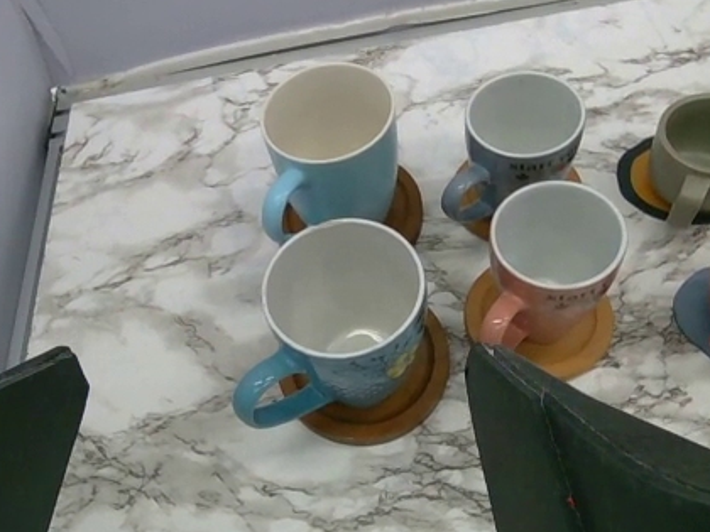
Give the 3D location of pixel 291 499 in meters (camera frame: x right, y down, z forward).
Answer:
(-0.038, 0.138, 0.389)

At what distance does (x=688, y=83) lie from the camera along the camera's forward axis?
526 mm

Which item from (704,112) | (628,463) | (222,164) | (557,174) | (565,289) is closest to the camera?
(628,463)

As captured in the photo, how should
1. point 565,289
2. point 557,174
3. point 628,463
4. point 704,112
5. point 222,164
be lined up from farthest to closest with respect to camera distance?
point 222,164 → point 704,112 → point 557,174 → point 565,289 → point 628,463

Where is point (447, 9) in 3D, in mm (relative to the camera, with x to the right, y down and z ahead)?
(82, -231, 606)

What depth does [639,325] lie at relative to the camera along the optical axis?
42.3cm

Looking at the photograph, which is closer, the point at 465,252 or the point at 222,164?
the point at 465,252

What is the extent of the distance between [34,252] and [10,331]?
0.069 metres

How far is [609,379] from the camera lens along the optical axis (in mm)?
407

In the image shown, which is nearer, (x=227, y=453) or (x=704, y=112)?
(x=227, y=453)

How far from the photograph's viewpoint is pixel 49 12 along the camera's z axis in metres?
0.579

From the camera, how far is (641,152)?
49.3 cm

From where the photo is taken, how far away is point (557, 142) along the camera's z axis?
0.421 metres

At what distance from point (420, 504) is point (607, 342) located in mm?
151

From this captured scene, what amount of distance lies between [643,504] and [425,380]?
0.337 m

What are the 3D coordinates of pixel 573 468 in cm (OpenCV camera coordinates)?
(3.1, 2.8, 9.4)

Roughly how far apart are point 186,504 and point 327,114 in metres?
0.260

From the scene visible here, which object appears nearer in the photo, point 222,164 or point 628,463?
point 628,463

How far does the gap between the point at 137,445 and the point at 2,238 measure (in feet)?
0.729

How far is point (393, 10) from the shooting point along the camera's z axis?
61.5cm

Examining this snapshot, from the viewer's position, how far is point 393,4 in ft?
2.010

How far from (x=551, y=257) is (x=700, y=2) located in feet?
1.036

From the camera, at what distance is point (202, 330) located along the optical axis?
1.502 feet
